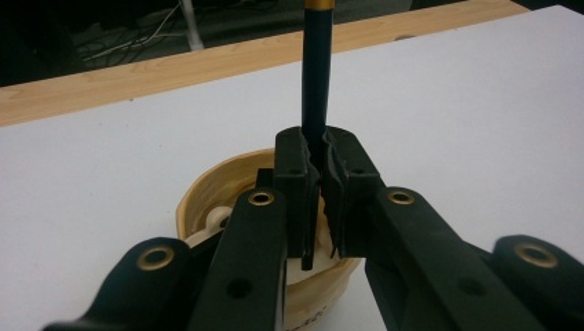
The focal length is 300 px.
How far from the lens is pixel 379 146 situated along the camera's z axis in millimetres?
252

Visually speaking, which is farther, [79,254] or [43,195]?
[43,195]

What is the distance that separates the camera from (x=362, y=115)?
277mm

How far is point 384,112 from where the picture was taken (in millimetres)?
280

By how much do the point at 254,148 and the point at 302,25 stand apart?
5.846 feet

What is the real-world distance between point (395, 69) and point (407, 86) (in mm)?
30

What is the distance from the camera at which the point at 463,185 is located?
0.23 meters

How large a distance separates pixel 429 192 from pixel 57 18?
1480mm

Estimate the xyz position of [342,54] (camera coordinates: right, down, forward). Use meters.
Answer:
(0.058, -0.128, 0.344)

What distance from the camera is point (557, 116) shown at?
28.3cm

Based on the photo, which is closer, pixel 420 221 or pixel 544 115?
pixel 420 221

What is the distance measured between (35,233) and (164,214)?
3.21 inches

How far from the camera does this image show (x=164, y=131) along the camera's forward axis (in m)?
0.26

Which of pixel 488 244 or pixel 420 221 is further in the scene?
pixel 488 244

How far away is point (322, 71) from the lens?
0.08 metres

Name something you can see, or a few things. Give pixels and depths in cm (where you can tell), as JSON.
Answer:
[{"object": "gold band", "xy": [318, 3]}, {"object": "cup", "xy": [207, 192], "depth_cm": 13.2}]

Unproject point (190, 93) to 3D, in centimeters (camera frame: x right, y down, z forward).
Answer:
(-9.9, -7.1, 29.1)

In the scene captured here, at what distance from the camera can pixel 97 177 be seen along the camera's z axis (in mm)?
224
